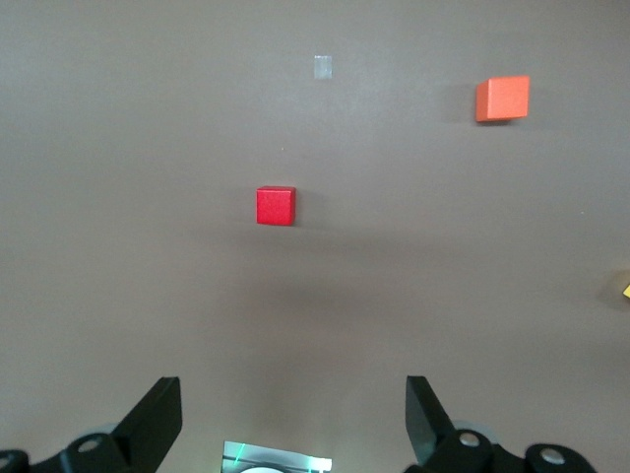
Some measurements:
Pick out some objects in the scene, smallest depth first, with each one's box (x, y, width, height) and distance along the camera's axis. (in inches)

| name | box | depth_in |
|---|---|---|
| orange cube | [476, 76, 54, 46] | 18.9 |
| clear tape piece | [314, 55, 19, 25] | 20.9 |
| red cube | [256, 186, 40, 40] | 21.0 |

